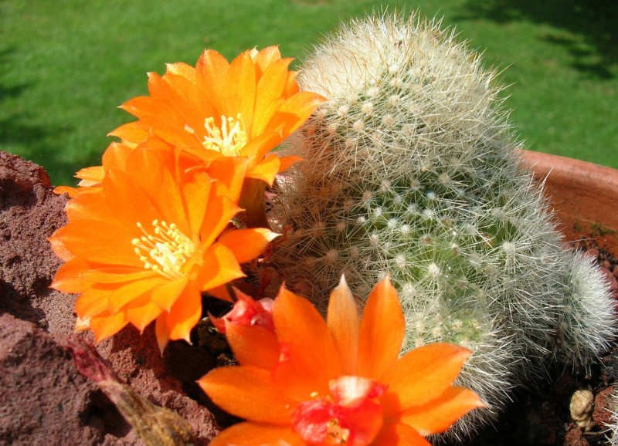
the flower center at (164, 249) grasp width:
1.1 cm
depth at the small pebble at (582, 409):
18.5 cm
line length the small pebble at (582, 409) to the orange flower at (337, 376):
7.8 cm
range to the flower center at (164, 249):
14.6 cm
